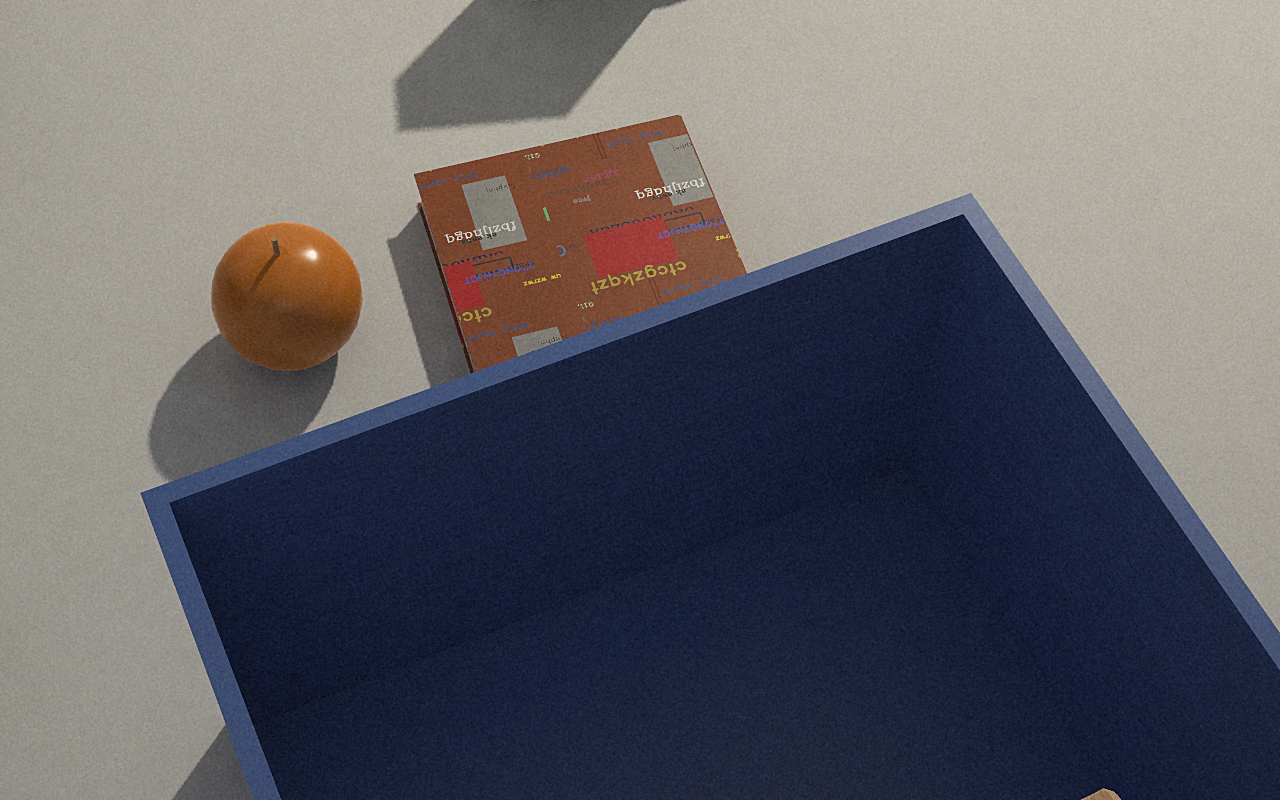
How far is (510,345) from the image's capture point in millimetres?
852

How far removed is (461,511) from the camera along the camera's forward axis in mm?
715

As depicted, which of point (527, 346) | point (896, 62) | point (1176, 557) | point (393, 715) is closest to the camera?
point (1176, 557)

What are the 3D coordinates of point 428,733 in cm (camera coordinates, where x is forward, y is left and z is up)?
(77.3, 8.1, -12.7)

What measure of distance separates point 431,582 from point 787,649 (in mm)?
146

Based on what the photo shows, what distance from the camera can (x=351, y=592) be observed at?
72.7cm

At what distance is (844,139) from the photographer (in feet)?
3.101

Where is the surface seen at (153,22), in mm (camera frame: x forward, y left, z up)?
(983, 236, 183)

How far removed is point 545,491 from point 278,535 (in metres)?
0.102

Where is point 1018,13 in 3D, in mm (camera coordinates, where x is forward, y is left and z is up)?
(991, -185, 189)

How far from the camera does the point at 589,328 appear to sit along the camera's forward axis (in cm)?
85.7

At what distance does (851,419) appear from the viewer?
0.786 metres

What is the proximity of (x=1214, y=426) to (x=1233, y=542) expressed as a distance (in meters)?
0.057

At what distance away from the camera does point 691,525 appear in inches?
31.45

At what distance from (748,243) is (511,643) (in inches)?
8.88

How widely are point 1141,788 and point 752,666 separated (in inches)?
6.05

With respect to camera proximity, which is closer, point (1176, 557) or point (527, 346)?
point (1176, 557)

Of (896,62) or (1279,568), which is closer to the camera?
(1279,568)

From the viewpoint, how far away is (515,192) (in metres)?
0.898

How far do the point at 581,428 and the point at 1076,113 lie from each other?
367mm

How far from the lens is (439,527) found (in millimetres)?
717

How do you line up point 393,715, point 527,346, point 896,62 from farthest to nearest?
point 896,62, point 527,346, point 393,715

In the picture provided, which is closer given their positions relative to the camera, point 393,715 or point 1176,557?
point 1176,557
